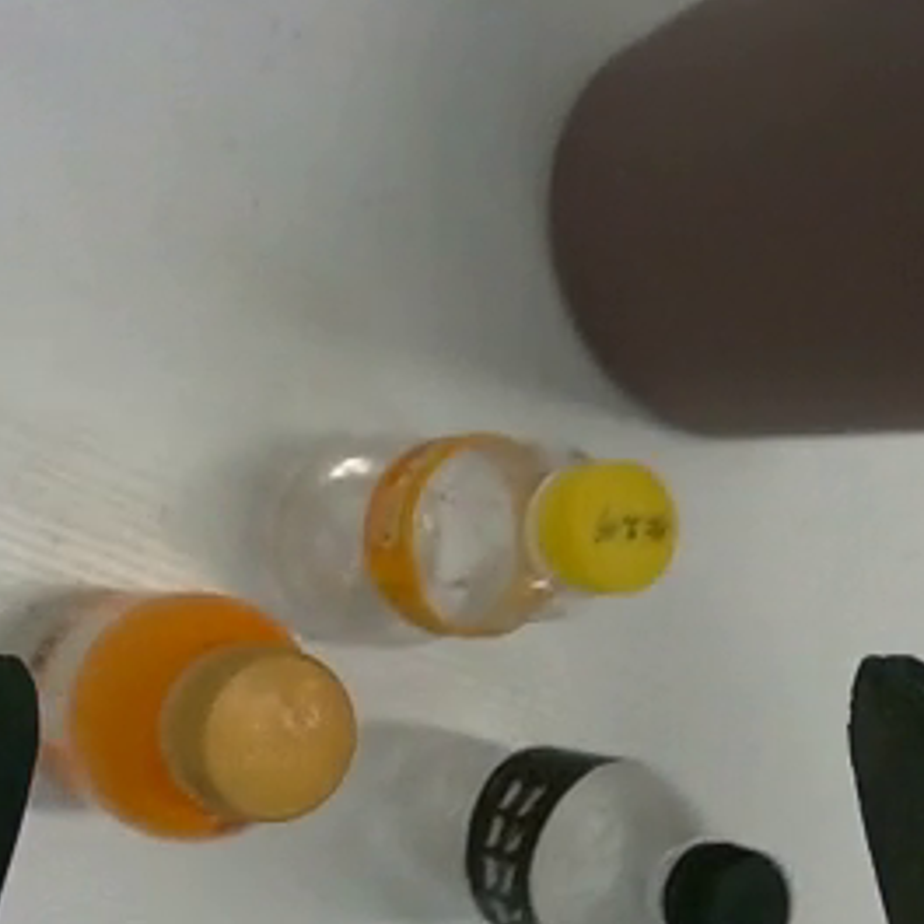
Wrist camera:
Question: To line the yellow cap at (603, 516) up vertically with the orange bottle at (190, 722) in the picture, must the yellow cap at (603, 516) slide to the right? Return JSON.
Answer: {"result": "no"}

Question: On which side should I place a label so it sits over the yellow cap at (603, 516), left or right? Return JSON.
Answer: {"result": "right"}

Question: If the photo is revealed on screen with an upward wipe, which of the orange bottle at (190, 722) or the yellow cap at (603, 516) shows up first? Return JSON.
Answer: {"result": "the orange bottle"}

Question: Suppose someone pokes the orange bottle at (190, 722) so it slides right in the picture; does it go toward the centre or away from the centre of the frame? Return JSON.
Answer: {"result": "toward the centre"}

